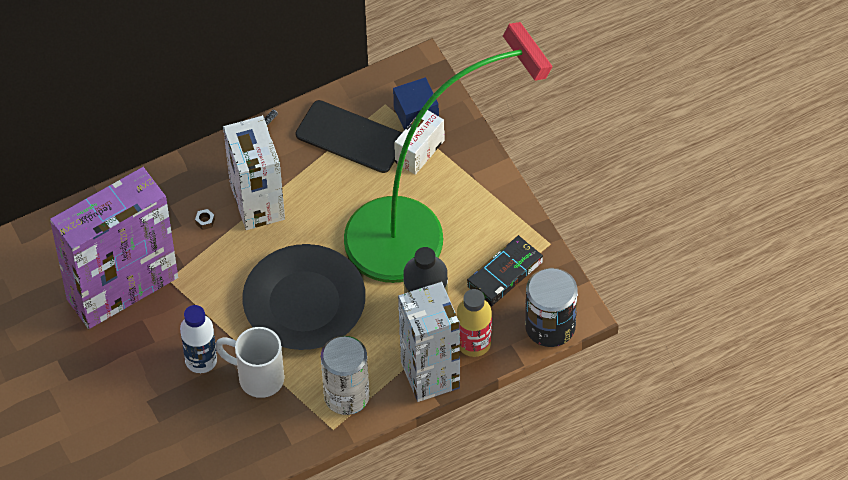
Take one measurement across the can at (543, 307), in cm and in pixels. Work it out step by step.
True size ≈ 7.2 cm
Edges: (526, 307), (576, 307)
Apparent size = 576 - 526 = 50 px
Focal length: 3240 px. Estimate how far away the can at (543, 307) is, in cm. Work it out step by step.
Distance from the camera = focal length · true size / apparent size = 3240 · 7.2 / 50 = 466.6 cm
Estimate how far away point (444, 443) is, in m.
5.65
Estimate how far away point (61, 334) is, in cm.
475.7
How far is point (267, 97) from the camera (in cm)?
544.0
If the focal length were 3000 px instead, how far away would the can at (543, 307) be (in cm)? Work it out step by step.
Distance from the camera = focal length · true size / apparent size = 3000 · 7.2 / 50 = 432.0 cm
